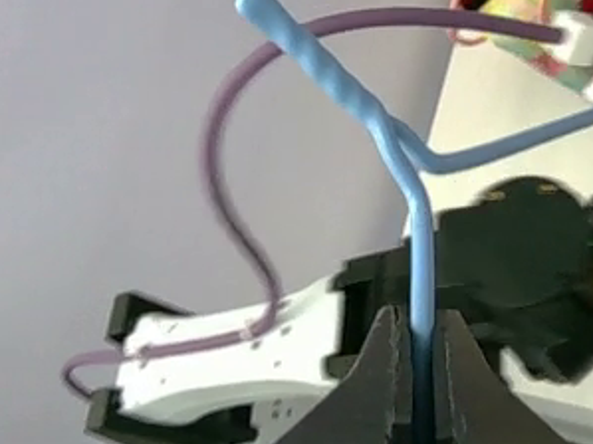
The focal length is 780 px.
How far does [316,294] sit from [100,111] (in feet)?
1.93

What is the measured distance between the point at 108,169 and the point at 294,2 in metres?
0.34

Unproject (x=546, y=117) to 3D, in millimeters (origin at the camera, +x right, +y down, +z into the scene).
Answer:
(301, -126, 905)

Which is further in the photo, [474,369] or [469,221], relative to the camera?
[469,221]

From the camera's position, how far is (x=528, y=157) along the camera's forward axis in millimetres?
909

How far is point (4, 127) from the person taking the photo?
89.6 cm

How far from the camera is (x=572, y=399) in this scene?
743 mm

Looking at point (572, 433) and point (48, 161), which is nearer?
point (572, 433)

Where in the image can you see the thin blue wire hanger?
(417, 252)

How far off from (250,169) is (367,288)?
2.105 feet

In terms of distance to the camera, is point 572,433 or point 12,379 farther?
point 12,379

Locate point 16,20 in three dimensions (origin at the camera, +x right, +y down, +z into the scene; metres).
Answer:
(-0.298, -0.218, 0.901)

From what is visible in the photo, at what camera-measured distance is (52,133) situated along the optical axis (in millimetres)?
919

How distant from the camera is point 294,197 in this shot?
1064 millimetres

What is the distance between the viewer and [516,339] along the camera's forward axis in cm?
32.8

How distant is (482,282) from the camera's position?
0.967 feet

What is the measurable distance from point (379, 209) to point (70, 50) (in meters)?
0.46

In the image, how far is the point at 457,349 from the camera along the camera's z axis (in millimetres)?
114
